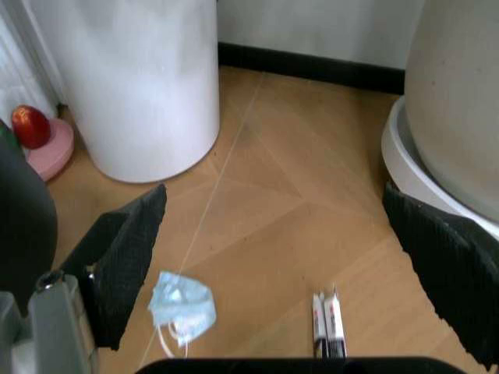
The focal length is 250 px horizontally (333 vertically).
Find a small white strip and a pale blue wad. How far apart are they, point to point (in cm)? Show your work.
Small white strip: pixel (328, 326), depth ≈ 37.4 cm
Pale blue wad: pixel (183, 308), depth ≈ 39.9 cm
Difference across the image ≈ 22.4 cm
Depth difference = 39.9 - 37.4 = 2.5 cm
Distance = sqrt(difference across the image^2 + depth difference^2) = sqrt(22.4^2 + 2.5^2) = 22.5 cm
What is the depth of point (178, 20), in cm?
44.1
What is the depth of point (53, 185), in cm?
58.3
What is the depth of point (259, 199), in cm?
55.8
